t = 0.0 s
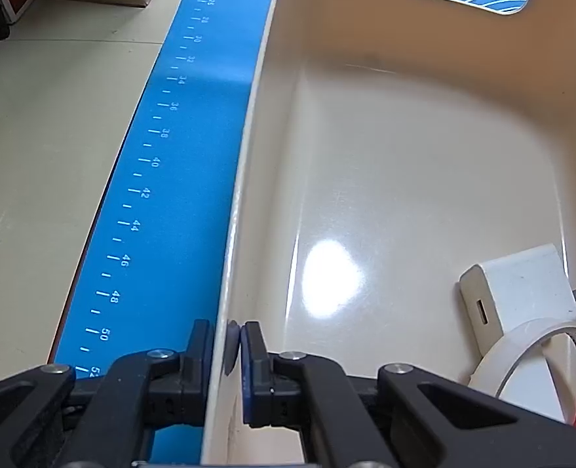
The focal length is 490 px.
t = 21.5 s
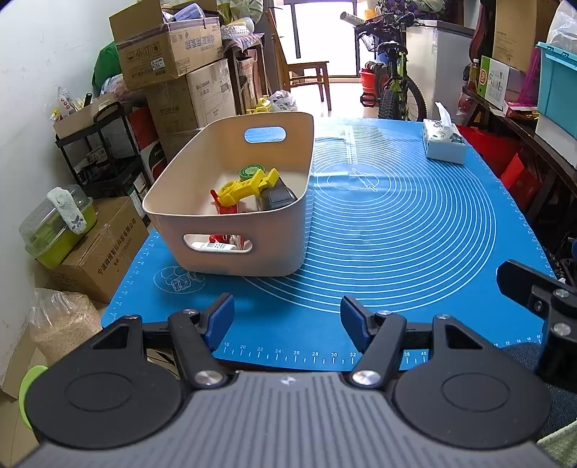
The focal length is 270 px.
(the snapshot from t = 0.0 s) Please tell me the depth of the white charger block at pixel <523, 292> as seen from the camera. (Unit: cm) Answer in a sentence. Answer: Its depth is about 21.6 centimeters.
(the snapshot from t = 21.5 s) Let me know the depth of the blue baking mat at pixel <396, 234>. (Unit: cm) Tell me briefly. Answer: Depth: 37.3 centimeters.
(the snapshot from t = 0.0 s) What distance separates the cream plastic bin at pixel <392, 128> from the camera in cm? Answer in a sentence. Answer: I'd say 27.9 centimeters.
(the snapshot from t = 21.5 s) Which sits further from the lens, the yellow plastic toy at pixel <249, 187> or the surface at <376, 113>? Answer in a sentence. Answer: The surface at <376, 113> is the more distant one.
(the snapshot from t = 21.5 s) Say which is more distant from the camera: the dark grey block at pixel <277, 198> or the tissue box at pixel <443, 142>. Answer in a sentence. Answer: The tissue box is further.
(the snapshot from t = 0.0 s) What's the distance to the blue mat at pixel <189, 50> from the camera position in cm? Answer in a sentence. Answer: It's roughly 29.6 centimeters from the lens.
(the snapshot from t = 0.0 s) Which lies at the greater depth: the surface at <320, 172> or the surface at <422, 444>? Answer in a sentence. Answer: My answer is the surface at <320, 172>.
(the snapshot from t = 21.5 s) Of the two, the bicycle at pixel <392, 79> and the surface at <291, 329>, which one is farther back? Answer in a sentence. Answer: My answer is the bicycle at pixel <392, 79>.
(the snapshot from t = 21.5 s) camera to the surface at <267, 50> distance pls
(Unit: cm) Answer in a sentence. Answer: Its depth is about 178.1 centimeters.
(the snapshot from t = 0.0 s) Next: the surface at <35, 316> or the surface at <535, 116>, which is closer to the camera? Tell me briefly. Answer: The surface at <535, 116>, it seems.
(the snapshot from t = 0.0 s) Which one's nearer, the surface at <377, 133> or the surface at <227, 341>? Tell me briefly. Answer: Going with the surface at <227, 341>.
